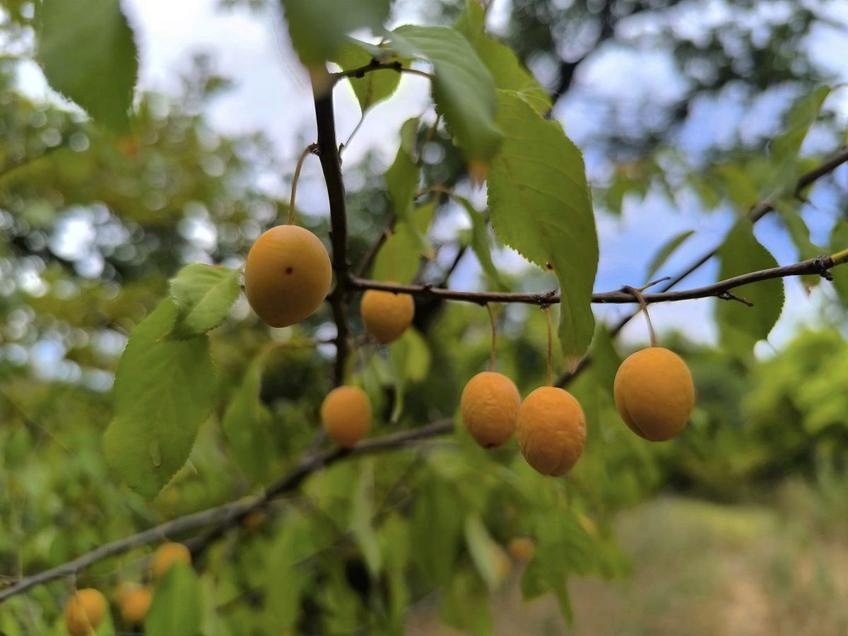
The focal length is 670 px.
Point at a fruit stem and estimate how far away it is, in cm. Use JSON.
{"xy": [296, 177], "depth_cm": 16.4}
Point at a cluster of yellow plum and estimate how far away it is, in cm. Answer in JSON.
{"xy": [563, 416], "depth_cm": 16.1}
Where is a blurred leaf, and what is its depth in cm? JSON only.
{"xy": [547, 210], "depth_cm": 14.5}
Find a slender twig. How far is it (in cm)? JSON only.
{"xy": [607, 297], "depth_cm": 16.6}
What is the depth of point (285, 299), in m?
0.149
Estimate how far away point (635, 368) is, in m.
0.161
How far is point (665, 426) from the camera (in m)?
0.159
